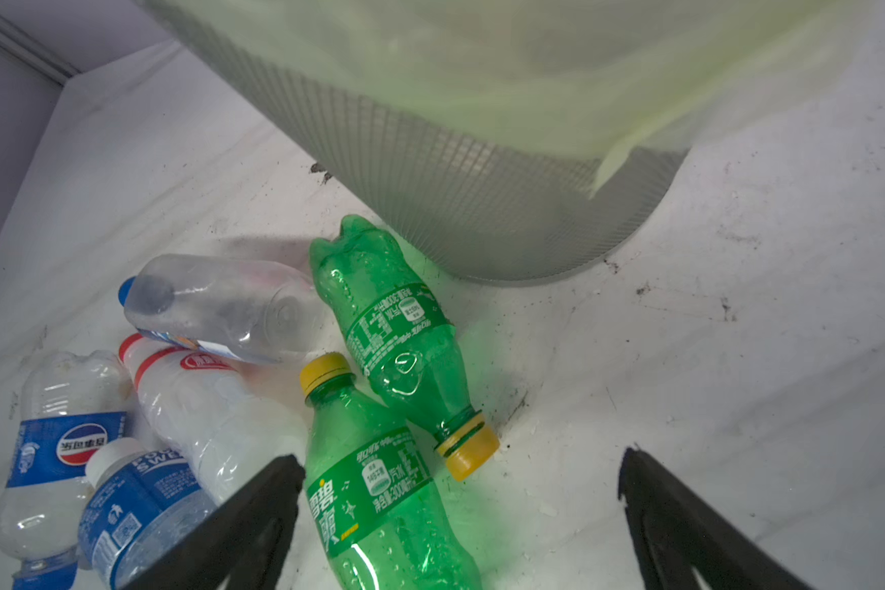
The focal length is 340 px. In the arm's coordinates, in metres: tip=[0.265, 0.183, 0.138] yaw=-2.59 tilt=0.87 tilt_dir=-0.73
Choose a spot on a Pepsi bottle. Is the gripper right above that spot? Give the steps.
Pepsi bottle: at (64, 444)
Going straight down, the gripper lands at: (522, 444)
Offset right in the picture ≈ -0.323 m
Offset up in the picture ≈ -0.008 m
Picture right, in the arm's axes = (cos(yaw), sin(yaw)) = (cos(-2.59), sin(-2.59)) = (-0.852, -0.524)
Picture up, in the arm's axes = (-sin(yaw), cos(yaw)) = (0.524, -0.852)
Move = offset right × picture right + offset up × picture up = -0.323 × (-0.852, -0.524) + (-0.008) × (0.524, -0.852) = (0.271, 0.176) m
Target = tip + move = (0.265, 0.183) + (0.271, 0.176) = (0.536, 0.359) m
Distance to move = √(0.271² + 0.176²) = 0.323 m
Lined up (within 0.02 m)? 0.323 ≥ 0.02, so no
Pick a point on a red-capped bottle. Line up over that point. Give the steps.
Red-capped bottle: at (201, 403)
Going straight down, the gripper lands at: (522, 444)
Offset right in the picture ≈ -0.190 m
Offset up in the picture ≈ 0.019 m
Picture right, in the arm's axes = (cos(yaw), sin(yaw)) = (cos(-2.59), sin(-2.59)) = (-0.852, -0.524)
Picture up, in the arm's axes = (-sin(yaw), cos(yaw)) = (0.524, -0.852)
Move = offset right × picture right + offset up × picture up = -0.190 × (-0.852, -0.524) + 0.019 × (0.524, -0.852) = (0.172, 0.083) m
Target = tip + move = (0.265, 0.183) + (0.172, 0.083) = (0.437, 0.266) m
Distance to move = √(0.172² + 0.083²) = 0.191 m
Already lined up (within 0.02 m)? 0.191 ≥ 0.02, so no
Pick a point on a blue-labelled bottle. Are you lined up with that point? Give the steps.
Blue-labelled bottle: at (139, 502)
Going straight down, the gripper lands at: (522, 444)
Offset right in the picture ≈ -0.217 m
Offset up in the picture ≈ -0.032 m
Picture right, in the arm's axes = (cos(yaw), sin(yaw)) = (cos(-2.59), sin(-2.59)) = (-0.852, -0.524)
Picture up, in the arm's axes = (-sin(yaw), cos(yaw)) = (0.524, -0.852)
Move = offset right × picture right + offset up × picture up = -0.217 × (-0.852, -0.524) + (-0.032) × (0.524, -0.852) = (0.168, 0.141) m
Target = tip + move = (0.265, 0.183) + (0.168, 0.141) = (0.433, 0.324) m
Distance to move = √(0.168² + 0.141²) = 0.219 m
Lined up (within 0.02 m)? 0.219 ≥ 0.02, so no
